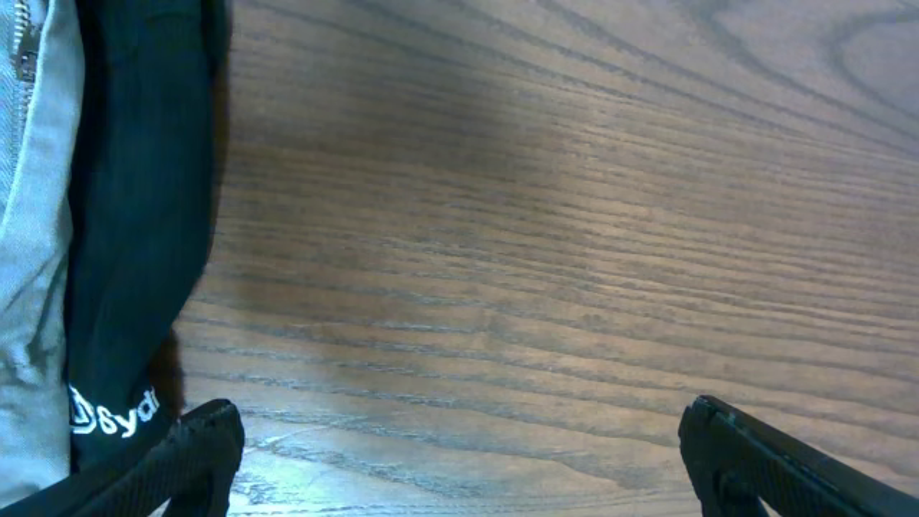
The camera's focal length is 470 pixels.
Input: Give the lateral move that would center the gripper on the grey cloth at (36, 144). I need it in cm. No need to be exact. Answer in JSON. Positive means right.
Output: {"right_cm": -13}
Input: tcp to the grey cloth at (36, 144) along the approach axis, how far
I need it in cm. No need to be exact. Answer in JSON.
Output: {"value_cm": 7}
